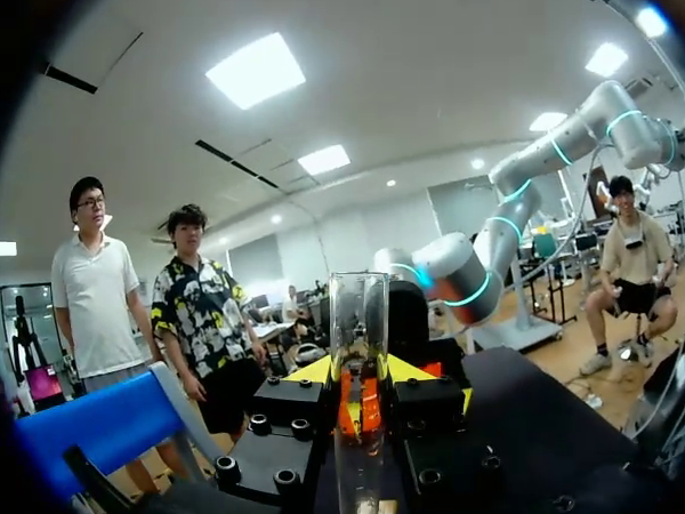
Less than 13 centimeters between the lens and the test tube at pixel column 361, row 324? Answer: Yes
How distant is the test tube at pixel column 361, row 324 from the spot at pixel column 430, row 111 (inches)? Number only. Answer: 119.5
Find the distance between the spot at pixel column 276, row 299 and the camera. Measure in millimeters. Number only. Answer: 5776
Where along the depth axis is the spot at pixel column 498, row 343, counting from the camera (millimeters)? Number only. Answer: 1813
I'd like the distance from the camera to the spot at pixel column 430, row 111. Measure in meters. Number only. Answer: 2.355
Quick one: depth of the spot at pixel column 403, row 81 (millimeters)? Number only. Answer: 1786
